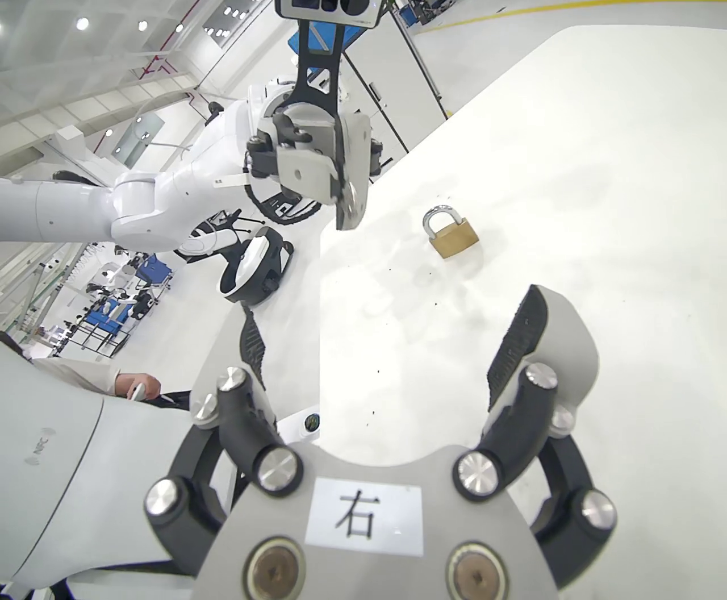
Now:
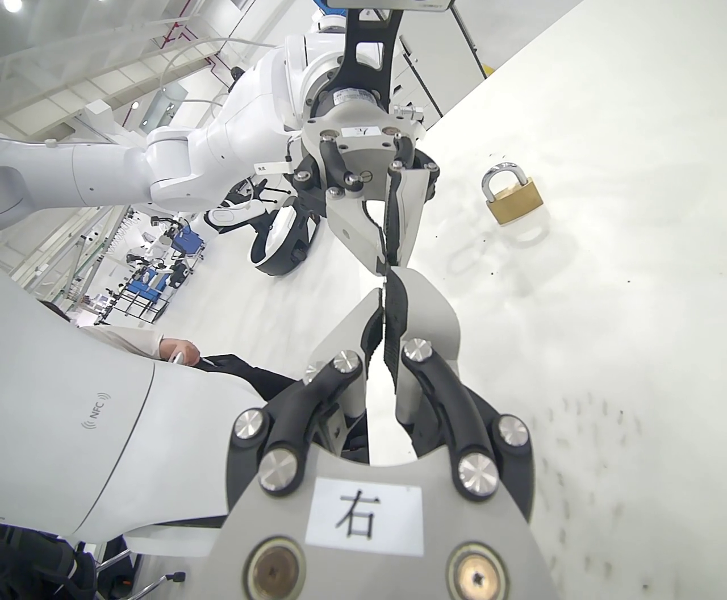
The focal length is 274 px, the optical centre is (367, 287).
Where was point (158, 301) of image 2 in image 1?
[119, 333]
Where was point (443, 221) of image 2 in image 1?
[397, 255]
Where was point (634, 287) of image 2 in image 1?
hidden
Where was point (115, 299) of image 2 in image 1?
[71, 331]
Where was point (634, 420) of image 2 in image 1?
hidden
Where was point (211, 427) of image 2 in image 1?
[160, 466]
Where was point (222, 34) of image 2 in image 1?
[202, 69]
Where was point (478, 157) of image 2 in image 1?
[427, 194]
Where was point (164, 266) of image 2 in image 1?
[127, 296]
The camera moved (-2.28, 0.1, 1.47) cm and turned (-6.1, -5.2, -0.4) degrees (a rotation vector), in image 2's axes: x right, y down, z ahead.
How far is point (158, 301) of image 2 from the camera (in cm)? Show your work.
Same point in image 1: (119, 333)
Lens distortion: too large to triangulate
Depth by eye ~ 434.2 cm
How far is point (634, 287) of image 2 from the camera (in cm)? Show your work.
Same point in image 1: hidden, so can't triangulate
Depth by eye ~ 17.3 cm
